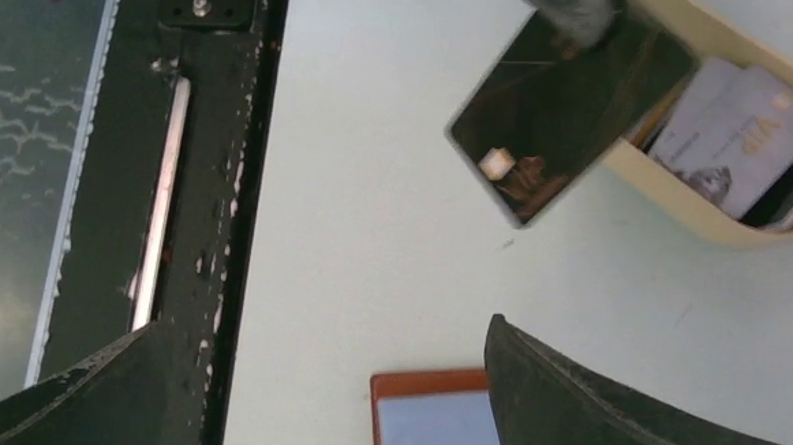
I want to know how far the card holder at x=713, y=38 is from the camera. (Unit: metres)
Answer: 0.359 m
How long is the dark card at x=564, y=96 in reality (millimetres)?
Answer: 77 mm
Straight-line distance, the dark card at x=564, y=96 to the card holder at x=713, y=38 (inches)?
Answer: 9.1 in
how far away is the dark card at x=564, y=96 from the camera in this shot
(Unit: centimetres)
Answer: 20.6 cm
